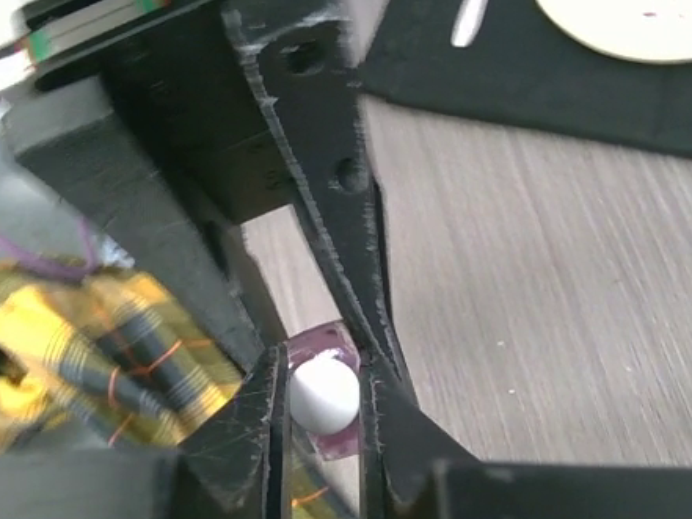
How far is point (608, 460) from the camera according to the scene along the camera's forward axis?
392 millimetres

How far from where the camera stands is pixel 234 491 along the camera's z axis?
6.2 cm

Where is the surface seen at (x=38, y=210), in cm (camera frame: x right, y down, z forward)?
(-28.5, -4.5, 56.8)

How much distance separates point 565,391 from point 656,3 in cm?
30.2

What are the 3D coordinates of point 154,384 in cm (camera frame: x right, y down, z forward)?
(-13.2, 8.7, 42.0)

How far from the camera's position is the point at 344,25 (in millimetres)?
115

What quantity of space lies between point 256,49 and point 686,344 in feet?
1.275

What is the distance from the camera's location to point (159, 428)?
1.372 ft

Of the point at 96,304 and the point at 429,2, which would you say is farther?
the point at 429,2

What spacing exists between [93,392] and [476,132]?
0.339 metres

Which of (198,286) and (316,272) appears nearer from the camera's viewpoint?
(198,286)

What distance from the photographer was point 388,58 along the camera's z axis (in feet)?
1.692

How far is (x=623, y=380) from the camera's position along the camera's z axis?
0.405 metres

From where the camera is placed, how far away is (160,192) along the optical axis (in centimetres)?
13.2

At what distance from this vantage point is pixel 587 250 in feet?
1.436

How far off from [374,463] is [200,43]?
8.9 cm

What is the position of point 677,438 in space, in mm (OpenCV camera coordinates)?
(212, 114, 386)

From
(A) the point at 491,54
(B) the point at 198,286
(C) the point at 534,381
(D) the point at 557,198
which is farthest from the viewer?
(A) the point at 491,54

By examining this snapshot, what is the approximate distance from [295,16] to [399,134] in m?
0.396

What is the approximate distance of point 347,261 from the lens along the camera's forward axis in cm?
15.2

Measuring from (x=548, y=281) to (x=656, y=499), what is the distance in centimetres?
42.5

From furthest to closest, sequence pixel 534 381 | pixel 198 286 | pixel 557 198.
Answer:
pixel 557 198 > pixel 534 381 > pixel 198 286

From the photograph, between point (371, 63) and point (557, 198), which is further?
point (371, 63)
